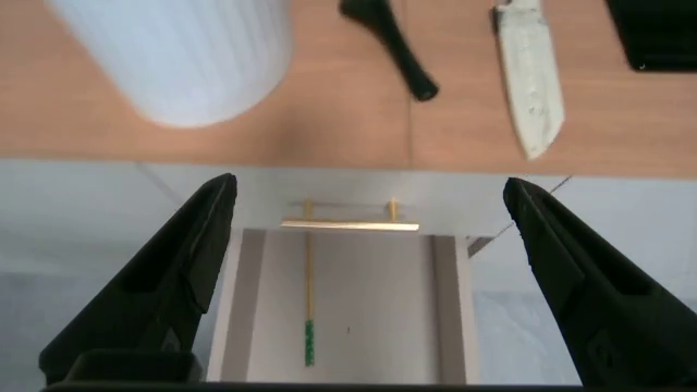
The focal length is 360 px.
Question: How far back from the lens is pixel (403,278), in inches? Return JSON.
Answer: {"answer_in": 25.8}

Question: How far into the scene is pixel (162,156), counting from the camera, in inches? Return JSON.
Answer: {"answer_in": 11.8}

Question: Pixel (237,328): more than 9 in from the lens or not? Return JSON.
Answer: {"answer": true}

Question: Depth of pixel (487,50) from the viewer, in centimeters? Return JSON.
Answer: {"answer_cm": 35.0}

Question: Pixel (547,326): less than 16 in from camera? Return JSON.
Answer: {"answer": false}

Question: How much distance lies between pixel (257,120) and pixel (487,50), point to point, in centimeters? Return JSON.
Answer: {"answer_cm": 23.3}

